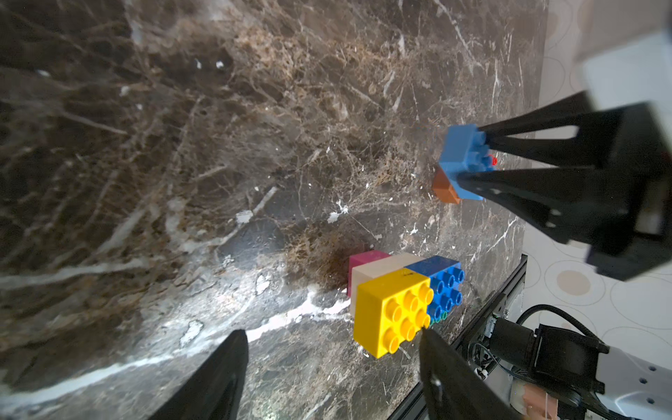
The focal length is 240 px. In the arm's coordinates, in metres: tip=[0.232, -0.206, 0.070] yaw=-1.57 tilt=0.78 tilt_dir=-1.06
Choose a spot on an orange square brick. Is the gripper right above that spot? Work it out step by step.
Orange square brick: at (442, 187)
Where the gripper would land: (267, 290)
Error right in the image ≈ 0.191 m
Error up in the image ≈ 0.053 m
Image right, in the arm's axes = (cos(yaw), sin(yaw)) = (cos(-1.57), sin(-1.57)) = (0.001, -1.000)
Image up, in the arm's axes = (-sin(yaw), cos(yaw)) = (1.000, 0.001)
Move = error right * image right + error up * image up = 0.191 * (0.001, -1.000) + 0.053 * (1.000, 0.001) = (0.053, -0.191) m
Target = tip + move = (0.232, -0.206) + (0.053, -0.191) = (0.285, -0.397) m
Distance to move = sqrt(0.053^2 + (-0.191)^2) = 0.198 m
Lined up (within 0.02 m)? 0.198 >= 0.02, so no
